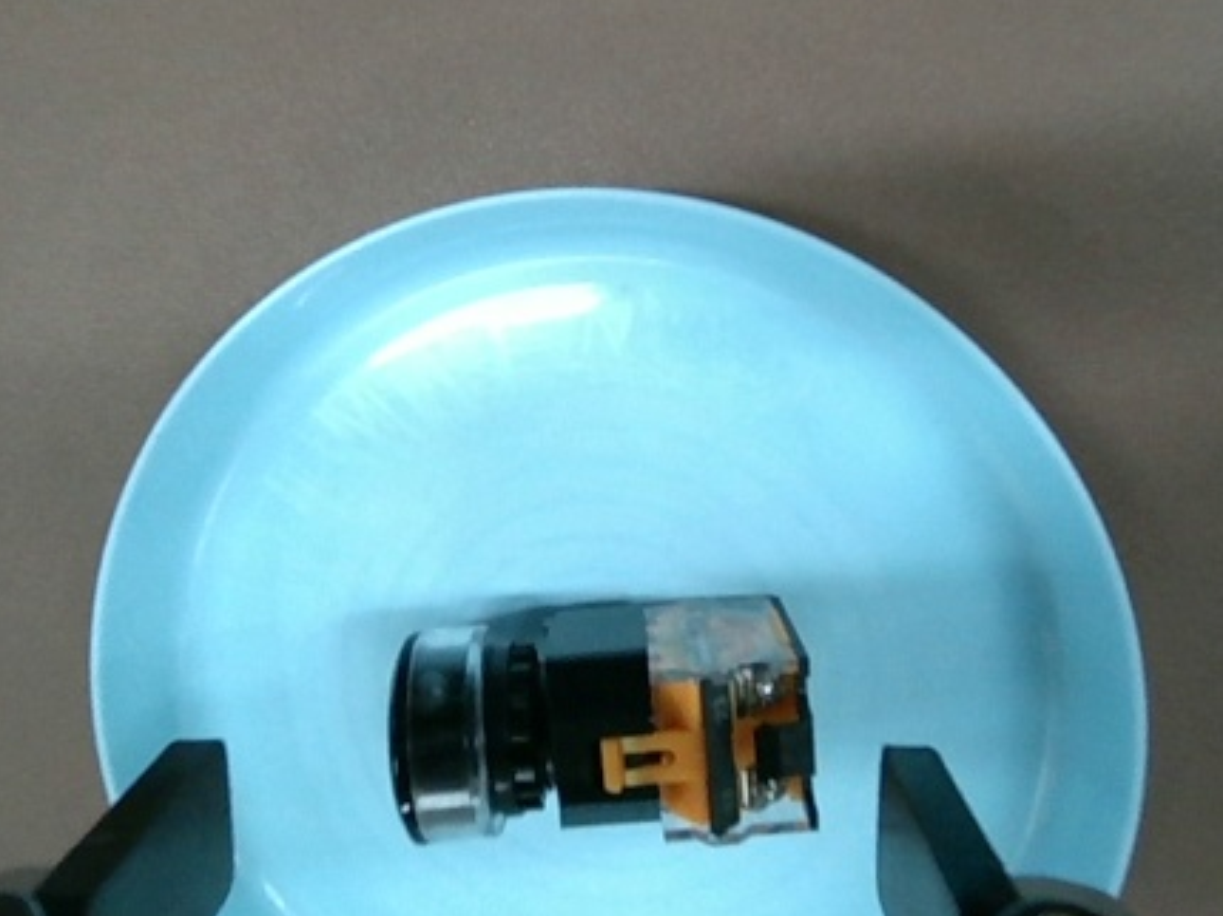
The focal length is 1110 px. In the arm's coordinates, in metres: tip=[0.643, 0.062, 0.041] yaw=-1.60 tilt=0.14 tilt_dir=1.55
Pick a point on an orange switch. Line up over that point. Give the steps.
Orange switch: at (610, 721)
Going straight down, the gripper lands at: (562, 789)
Gap right in the picture ≈ 0.008 m
Gap up in the picture ≈ 0.011 m
Picture right, in the arm's axes = (cos(yaw), sin(yaw)) = (cos(-1.60), sin(-1.60)) = (-0.029, -1.000)
Picture up, in the arm's axes = (-sin(yaw), cos(yaw)) = (1.000, -0.029)
Move = gap right * picture right + gap up * picture up = 0.008 * (-0.029, -1.000) + 0.011 * (1.000, -0.029) = (0.011, -0.008) m
Target = tip + move = (0.643, 0.062) + (0.011, -0.008) = (0.654, 0.054) m
Length of the move = sqrt(0.011^2 + (-0.008)^2) = 0.014 m
Lined up before the move (within 0.02 m)? 0.014 < 0.02, so yes
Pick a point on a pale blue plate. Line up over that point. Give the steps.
Pale blue plate: at (416, 379)
Going straight down, the gripper lands at: (562, 789)
Gap right in the picture ≈ -0.030 m
Gap up in the picture ≈ 0.062 m
Picture right, in the arm's axes = (cos(yaw), sin(yaw)) = (cos(-1.60), sin(-1.60)) = (-0.029, -1.000)
Picture up, in the arm's axes = (-sin(yaw), cos(yaw)) = (1.000, -0.029)
Move = gap right * picture right + gap up * picture up = -0.030 * (-0.029, -1.000) + 0.062 * (1.000, -0.029) = (0.063, 0.028) m
Target = tip + move = (0.643, 0.062) + (0.063, 0.028) = (0.706, 0.090) m
Length of the move = sqrt(0.063^2 + 0.028^2) = 0.069 m
Lined up before the move (within 0.02 m)? 0.069 >= 0.02, so no
